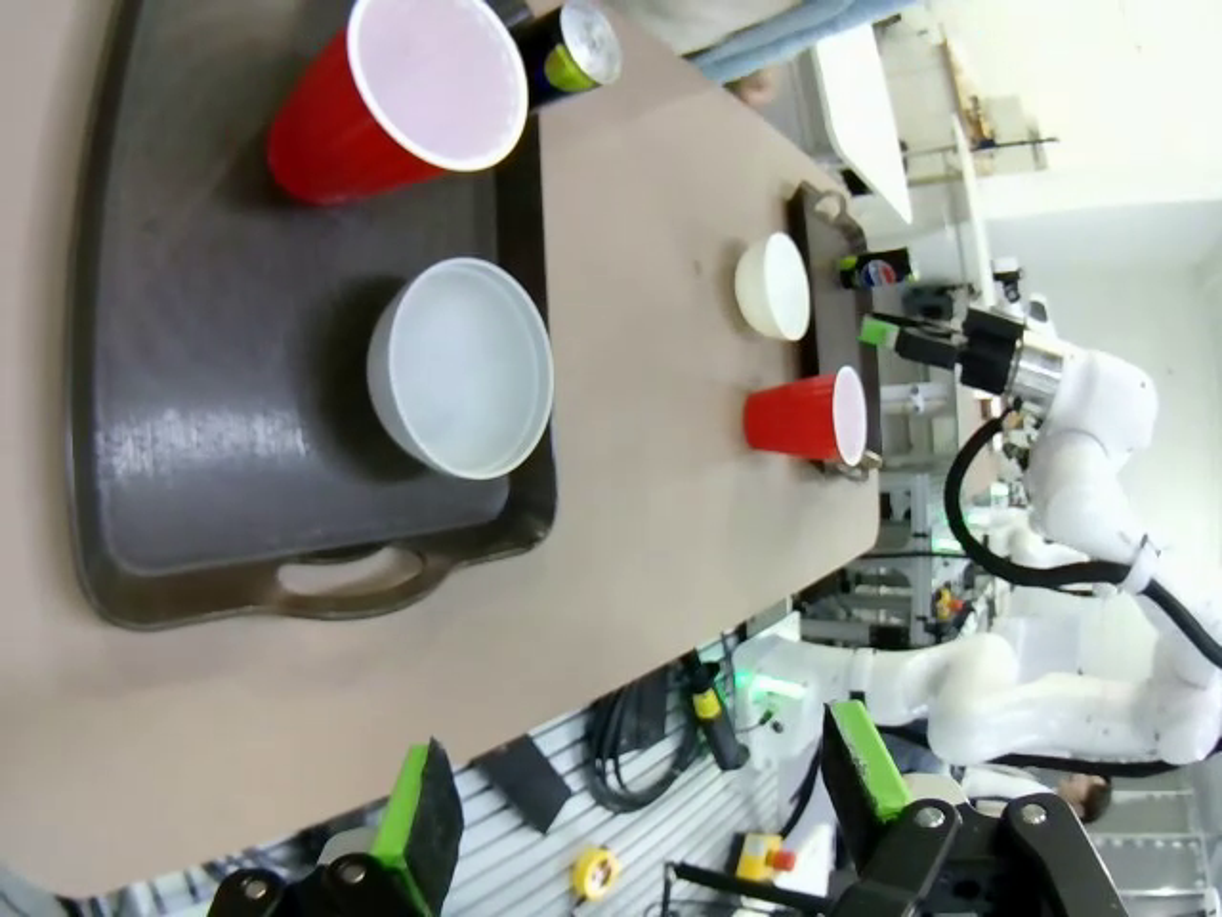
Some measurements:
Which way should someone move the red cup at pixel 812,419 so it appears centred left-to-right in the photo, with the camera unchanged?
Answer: left
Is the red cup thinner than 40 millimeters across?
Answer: nope
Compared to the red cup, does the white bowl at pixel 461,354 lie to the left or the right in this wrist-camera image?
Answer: left
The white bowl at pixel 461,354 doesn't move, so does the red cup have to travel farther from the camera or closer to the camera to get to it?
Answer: closer
